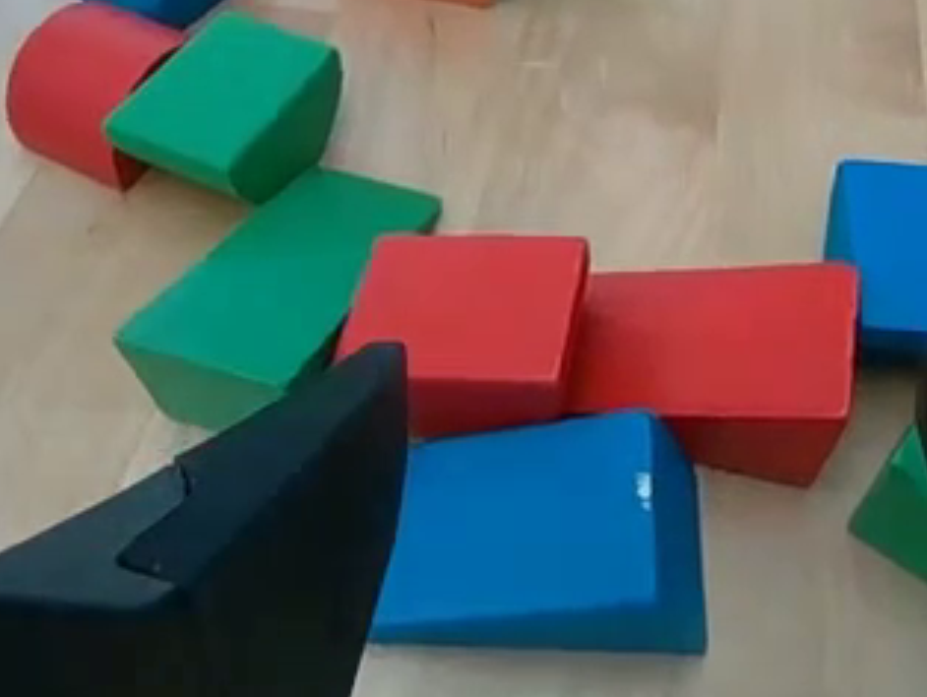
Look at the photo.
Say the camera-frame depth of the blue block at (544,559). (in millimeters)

~133 mm

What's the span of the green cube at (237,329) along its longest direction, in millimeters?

~60 mm

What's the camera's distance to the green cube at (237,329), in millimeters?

~152 mm

